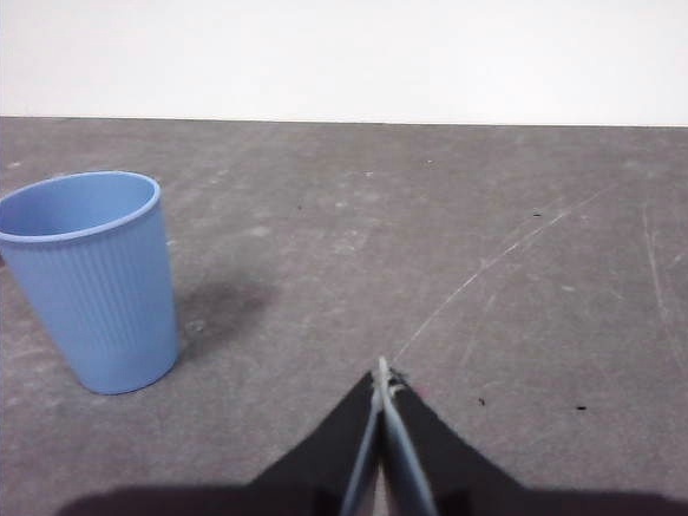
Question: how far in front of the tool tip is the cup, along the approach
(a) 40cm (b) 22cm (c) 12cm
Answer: c

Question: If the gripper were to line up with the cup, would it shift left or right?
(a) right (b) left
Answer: b

